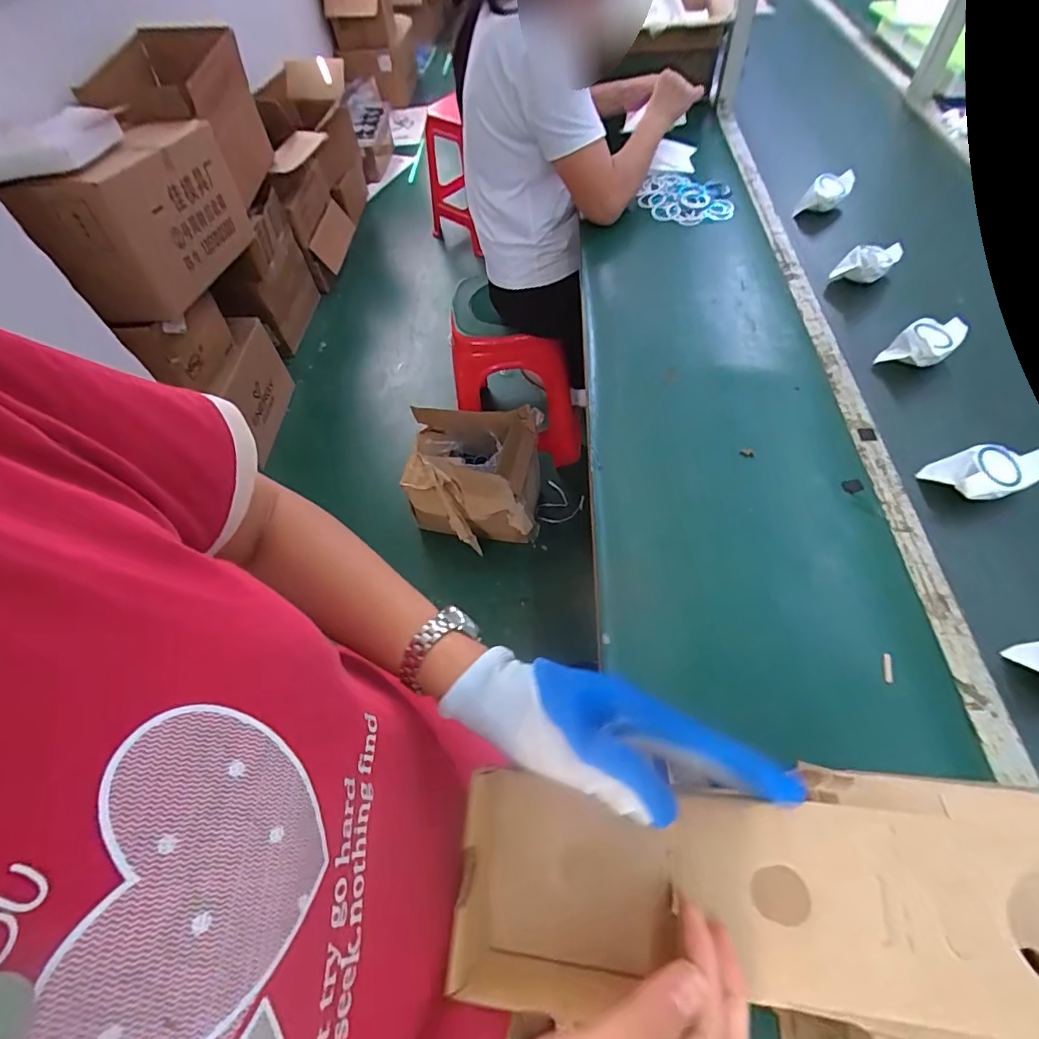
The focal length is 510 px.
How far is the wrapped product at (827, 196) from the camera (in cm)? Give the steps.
Edges: (792, 217), (853, 171)
True size ≈ 14.6 cm
Size in the image = √((853 − 792)² + (217 − 171)²) = 76 px
Depth = focal length × true size / size in the image = 510 × 14.6 / 76 = 98.0 cm
